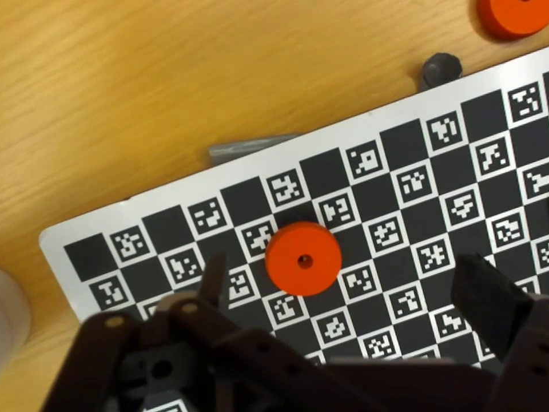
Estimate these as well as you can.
Q1. For this image, determine the depth of the round orange block at (303, 261). [mm] Digits only.
A1. 206

Q2. From this vantage point, how far off is the spot at pixel (323, 320)? [mm] Digits only.
A2. 220

Q3. How far into the scene is the spot at pixel (381, 30), counting from the camera? [mm] Digits only.
A3. 210

Q4. Give me the range from the camera to the spot at pixel (219, 32). [mm] Digits only.
A4. 205

